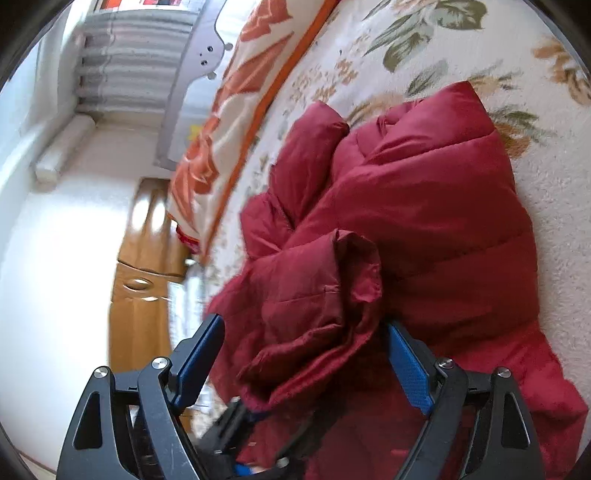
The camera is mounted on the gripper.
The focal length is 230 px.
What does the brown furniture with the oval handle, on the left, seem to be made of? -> Varnished wood.
Give the depth of the spot at pixel (152, 119) relative to the camera. -> 164.3 cm
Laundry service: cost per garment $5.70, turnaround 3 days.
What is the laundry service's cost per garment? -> $5.70
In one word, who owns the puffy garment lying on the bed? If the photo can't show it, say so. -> Unknown
How much is the distance from the spot at pixel (128, 221) to the wooden nightstand at (146, 259)? -> 35.2 cm
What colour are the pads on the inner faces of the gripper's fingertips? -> Bright blue.
